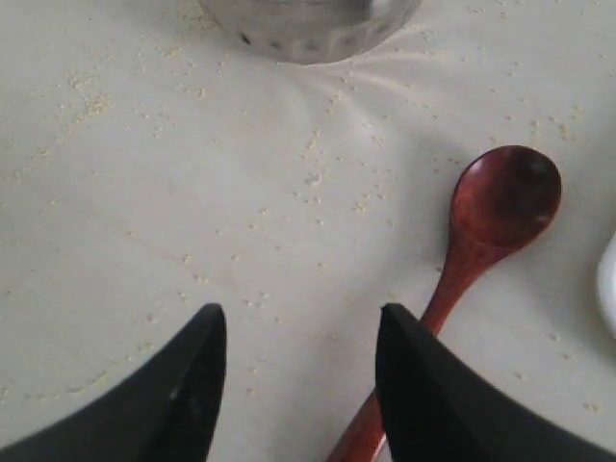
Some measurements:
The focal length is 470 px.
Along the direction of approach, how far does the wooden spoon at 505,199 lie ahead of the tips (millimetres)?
96 mm

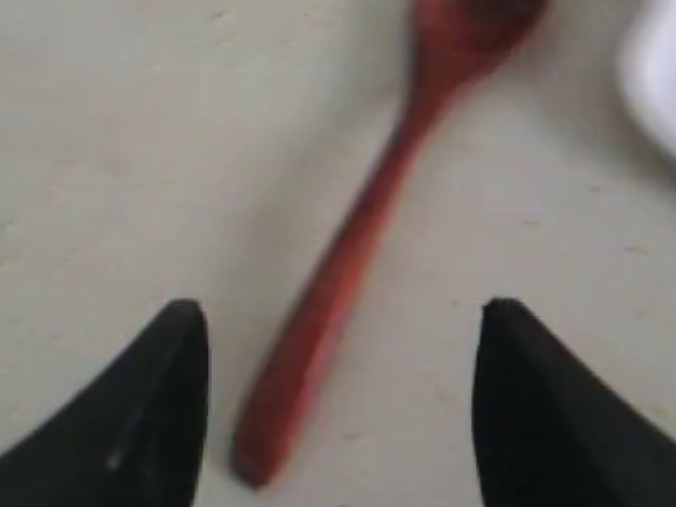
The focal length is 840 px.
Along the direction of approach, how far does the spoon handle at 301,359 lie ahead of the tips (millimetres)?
74 mm

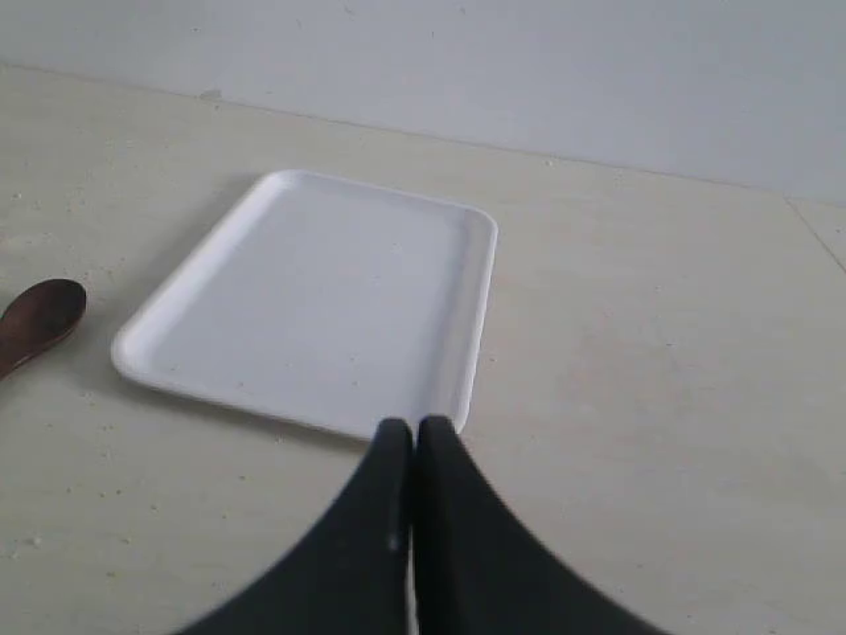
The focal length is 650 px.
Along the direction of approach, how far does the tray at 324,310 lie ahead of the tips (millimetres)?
285 mm

